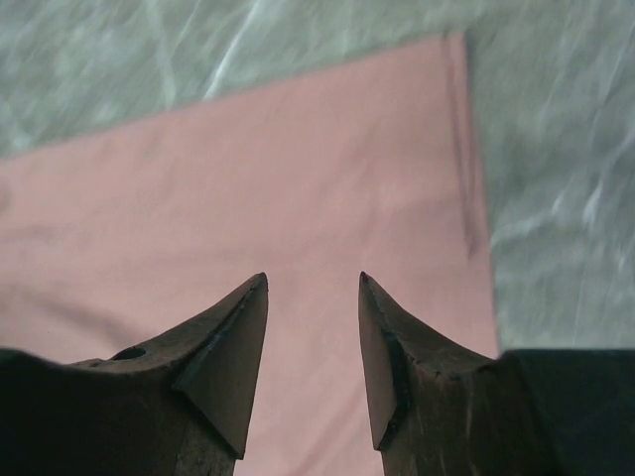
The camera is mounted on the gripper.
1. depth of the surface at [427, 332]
9.0 cm
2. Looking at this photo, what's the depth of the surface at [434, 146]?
20.6 cm
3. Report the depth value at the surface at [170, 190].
25.1 cm
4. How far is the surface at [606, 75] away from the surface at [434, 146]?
8.2 cm
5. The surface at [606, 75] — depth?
17.9 cm
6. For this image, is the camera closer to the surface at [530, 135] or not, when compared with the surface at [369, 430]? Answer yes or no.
yes
